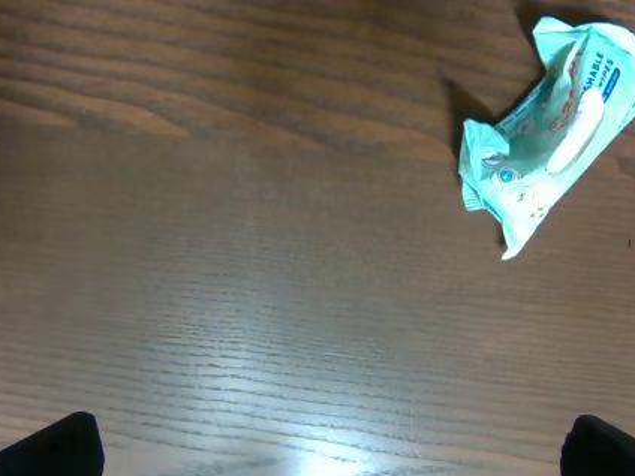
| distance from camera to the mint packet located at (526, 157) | 24 cm |
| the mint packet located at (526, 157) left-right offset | Right by 10 cm |
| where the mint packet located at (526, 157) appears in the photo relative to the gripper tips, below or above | Above |
